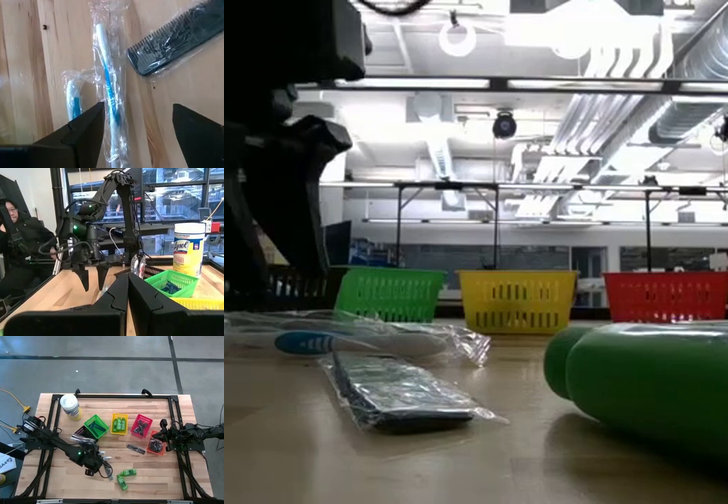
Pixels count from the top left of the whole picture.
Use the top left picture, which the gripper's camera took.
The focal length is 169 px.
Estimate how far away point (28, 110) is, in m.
0.184
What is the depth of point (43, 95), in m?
0.181
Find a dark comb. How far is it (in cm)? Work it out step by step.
Position in the image: (189, 21)
Edges: (192, 6), (212, 37)
Size in the image = √((212 − 192)² + (37 − 6)²) = 37 px
Physical size ≈ 3.3 cm
Distance = focal length × physical size / size in the image = 169 × 3.3 / 37 = 15.1 cm
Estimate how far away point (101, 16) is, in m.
0.173
